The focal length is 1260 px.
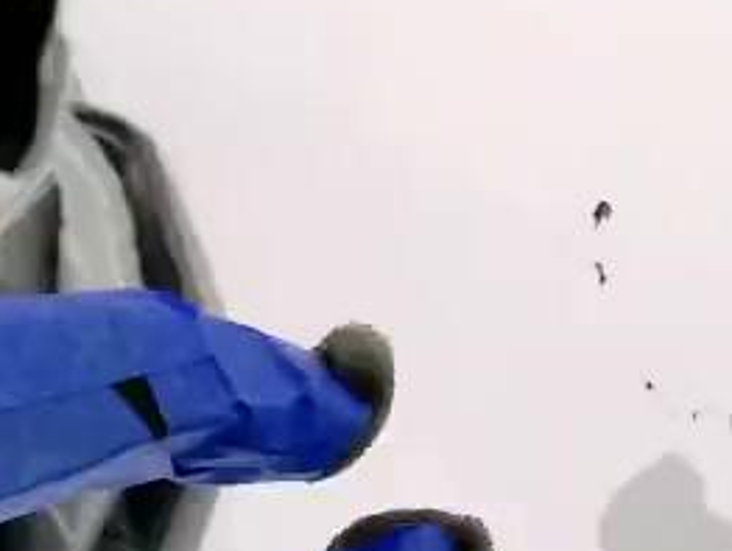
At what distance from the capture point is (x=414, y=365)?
0.648ft

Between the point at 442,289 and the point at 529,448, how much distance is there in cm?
3.7

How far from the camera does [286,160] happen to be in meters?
0.260

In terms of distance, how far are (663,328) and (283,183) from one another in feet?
0.415

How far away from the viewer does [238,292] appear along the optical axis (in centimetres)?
27.1

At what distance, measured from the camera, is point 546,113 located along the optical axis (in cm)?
17.8

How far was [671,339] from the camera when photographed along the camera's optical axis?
14.4cm

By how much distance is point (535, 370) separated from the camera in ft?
0.551

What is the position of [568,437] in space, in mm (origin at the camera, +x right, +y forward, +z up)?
(26, 158, -20)

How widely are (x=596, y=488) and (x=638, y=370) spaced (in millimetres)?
15

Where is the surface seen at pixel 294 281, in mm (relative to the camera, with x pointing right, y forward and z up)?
(-13, 245, -1)

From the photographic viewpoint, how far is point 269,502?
0.242 meters

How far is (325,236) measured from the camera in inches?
9.31

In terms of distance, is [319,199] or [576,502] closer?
[576,502]

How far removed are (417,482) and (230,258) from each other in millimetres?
101

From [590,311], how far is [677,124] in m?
0.026

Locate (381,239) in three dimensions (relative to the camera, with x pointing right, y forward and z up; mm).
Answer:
(3, 215, 6)

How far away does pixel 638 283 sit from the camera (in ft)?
0.497

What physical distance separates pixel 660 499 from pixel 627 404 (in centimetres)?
1.4
